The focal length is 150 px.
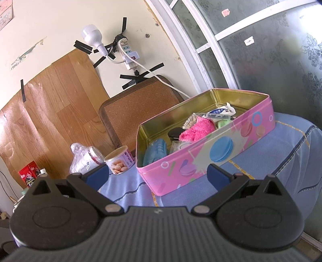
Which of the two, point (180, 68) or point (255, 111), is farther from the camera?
point (180, 68)

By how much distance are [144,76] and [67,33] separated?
19.28 inches

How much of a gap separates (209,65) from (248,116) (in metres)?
0.504

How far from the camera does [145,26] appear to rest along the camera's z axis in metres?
0.649

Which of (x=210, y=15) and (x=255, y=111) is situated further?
(x=210, y=15)

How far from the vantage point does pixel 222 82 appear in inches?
24.43

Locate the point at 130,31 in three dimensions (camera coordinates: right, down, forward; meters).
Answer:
(-0.139, -0.490, 0.634)

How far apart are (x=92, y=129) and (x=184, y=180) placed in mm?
541

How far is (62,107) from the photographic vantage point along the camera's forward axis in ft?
1.942

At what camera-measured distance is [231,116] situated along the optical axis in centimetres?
38.2

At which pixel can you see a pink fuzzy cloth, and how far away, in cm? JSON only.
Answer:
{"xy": [197, 128], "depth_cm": 30.8}

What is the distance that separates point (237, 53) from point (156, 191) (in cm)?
47.6

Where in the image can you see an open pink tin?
(211, 160)

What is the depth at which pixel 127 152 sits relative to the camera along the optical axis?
0.425m

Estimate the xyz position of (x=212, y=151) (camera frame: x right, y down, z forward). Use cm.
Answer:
(9.1, 3.9, 23.4)

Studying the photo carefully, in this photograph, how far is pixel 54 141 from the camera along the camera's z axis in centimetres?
60.2

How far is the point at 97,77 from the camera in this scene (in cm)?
62.1

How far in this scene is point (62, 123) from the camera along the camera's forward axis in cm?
60.4

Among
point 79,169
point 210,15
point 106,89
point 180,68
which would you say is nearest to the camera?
point 210,15
